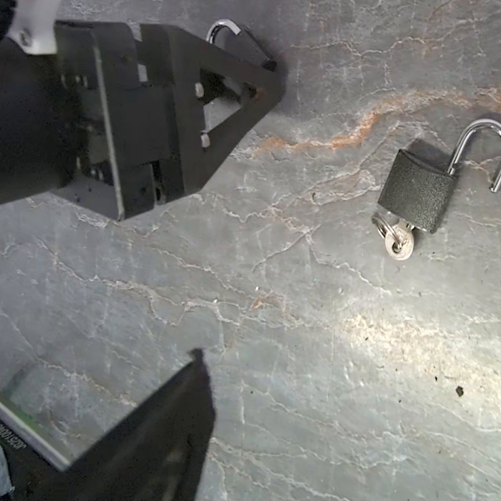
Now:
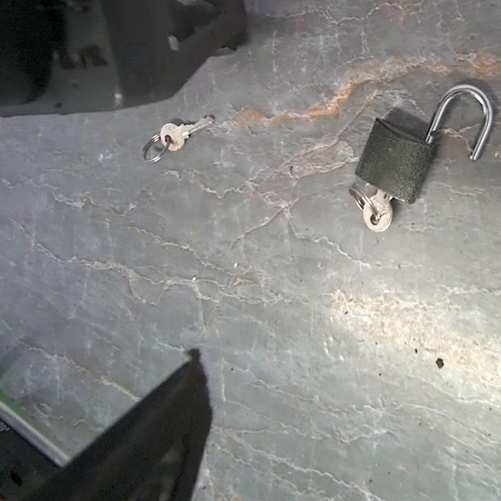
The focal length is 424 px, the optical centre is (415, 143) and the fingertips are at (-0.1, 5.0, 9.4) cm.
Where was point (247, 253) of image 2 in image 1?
[269, 277]
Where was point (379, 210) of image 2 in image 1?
[401, 239]
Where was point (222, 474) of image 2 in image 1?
[240, 497]
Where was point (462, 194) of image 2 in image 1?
[482, 225]
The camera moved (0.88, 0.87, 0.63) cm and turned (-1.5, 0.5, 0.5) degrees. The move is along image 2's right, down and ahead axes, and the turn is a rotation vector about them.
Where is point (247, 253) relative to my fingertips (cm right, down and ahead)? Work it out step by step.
In image 1: (269, 277)
Lens distortion: small
Without the rotation = (269, 277) rotated by (1.5, -0.5, -0.5) degrees = (267, 267)
Shift in x = 267 - 247 = 20 px
Pixels from centre = 267 - 415 = -148 px
Depth = (focal length · move right - pixels from centre · move ahead) / shift = (424 · 0.88 - (-148) · 0.63) / 20 = (373.12 - (-93.24)) / 20 = 466.36 / 20 = 23.3 cm
Right of the camera ≈ -9.2 cm
Down from the camera ≈ 5.7 cm
From the fingertips = (right, down, depth) - fingertips = (-9.2, 5.7, 23.3) - (-0.1, 5.0, 9.4) = (-9.1, 0.7, 13.9) cm
Would closing now pinch that exact spot? no
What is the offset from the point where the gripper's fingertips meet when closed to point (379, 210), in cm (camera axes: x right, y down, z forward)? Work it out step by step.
In image 1: (401, 239)
Lens distortion: small
Without the rotation = (401, 239) rotated by (1.5, -0.5, -0.5) degrees = (398, 228)
Shift in x = 398 - 379 = 19 px
Pixels from centre = 398 - 415 = -17 px
Depth = (focal length · move right - pixels from centre · move ahead) / shift = (424 · 0.88 - (-17) · 0.63) / 19 = (373.12 - (-10.71)) / 19 = 383.83 / 19 = 20.2 cm
Right of the camera ≈ -1.7 cm
Down from the camera ≈ 3.0 cm
From the fingertips = (right, down, depth) - fingertips = (-1.7, 3.0, 20.2) - (-0.1, 5.0, 9.4) = (-1.6, -2.0, 10.8) cm
Would closing now pinch that exact spot? no
